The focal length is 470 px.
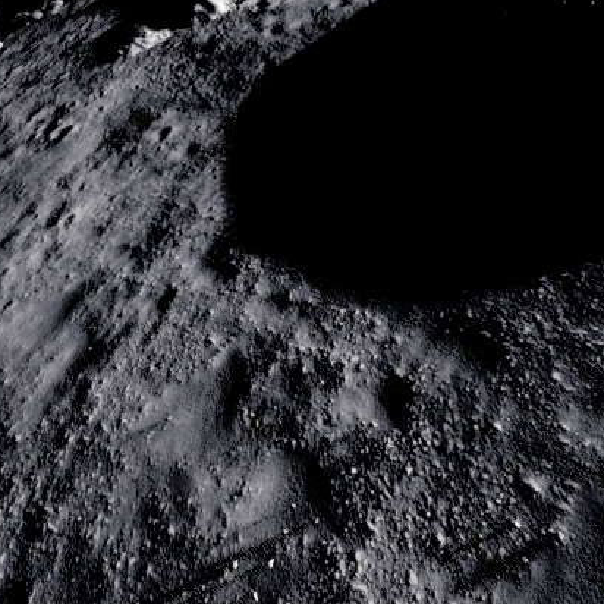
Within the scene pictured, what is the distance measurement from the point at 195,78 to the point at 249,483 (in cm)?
1457

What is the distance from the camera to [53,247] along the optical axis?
1004 centimetres

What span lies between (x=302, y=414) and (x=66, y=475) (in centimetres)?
283

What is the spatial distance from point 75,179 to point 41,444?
8401mm

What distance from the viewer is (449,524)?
3804 millimetres

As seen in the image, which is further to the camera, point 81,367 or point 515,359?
point 81,367

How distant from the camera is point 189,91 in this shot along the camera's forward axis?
14835mm

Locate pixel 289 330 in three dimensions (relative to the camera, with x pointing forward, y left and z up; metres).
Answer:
(6.01, 0.14, -0.36)

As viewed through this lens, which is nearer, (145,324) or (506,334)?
(506,334)

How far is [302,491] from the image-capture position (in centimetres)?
441

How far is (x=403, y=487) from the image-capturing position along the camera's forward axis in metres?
4.13

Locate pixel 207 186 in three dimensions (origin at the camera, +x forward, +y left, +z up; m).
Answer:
(9.92, 1.96, 2.43)

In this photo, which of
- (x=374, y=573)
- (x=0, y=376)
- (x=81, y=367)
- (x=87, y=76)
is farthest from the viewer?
(x=87, y=76)

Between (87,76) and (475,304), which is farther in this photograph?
(87,76)

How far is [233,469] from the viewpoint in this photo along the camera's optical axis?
190 inches

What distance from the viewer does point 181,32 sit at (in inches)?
761

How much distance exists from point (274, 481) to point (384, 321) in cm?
220

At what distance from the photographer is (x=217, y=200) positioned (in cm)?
932

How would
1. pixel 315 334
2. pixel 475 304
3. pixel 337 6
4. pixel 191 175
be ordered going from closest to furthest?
pixel 475 304
pixel 315 334
pixel 191 175
pixel 337 6

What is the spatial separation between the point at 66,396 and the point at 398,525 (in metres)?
4.69

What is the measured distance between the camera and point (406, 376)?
4.95 meters

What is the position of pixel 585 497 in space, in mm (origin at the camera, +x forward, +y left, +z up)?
(3522, -2191, -1503)

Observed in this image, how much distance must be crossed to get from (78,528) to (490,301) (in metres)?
4.99
